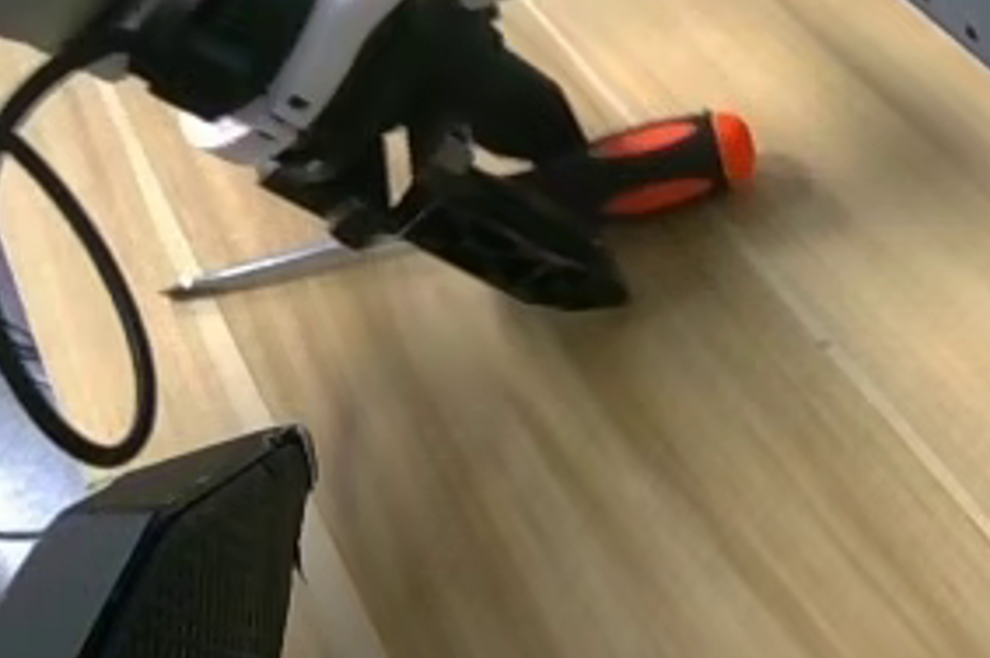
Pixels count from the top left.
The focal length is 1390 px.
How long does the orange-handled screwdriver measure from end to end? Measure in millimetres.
60 mm
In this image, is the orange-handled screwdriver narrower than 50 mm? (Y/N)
Y
